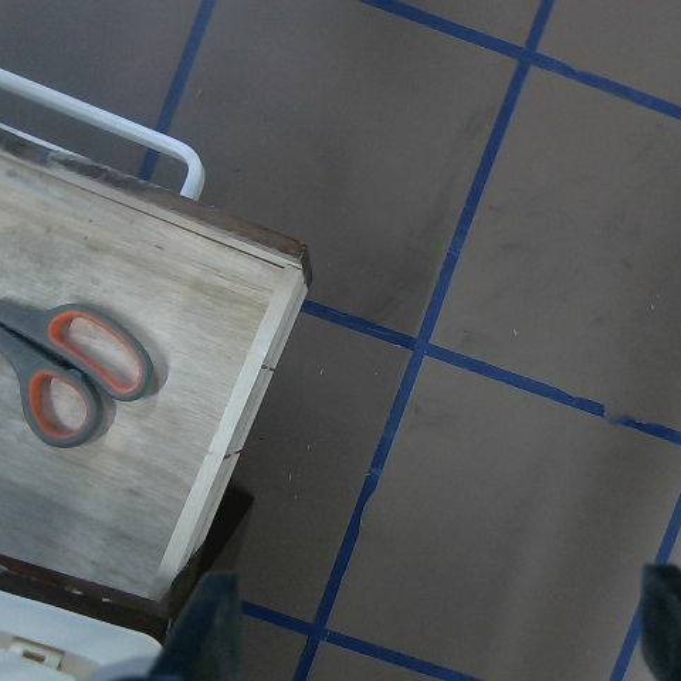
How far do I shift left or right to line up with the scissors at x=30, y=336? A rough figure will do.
22 cm left

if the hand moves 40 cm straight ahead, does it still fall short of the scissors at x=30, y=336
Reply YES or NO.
NO

